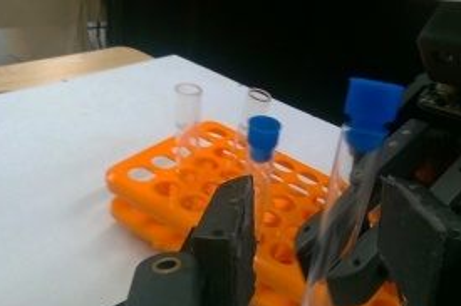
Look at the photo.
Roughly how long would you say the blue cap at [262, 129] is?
Approx. 2 cm

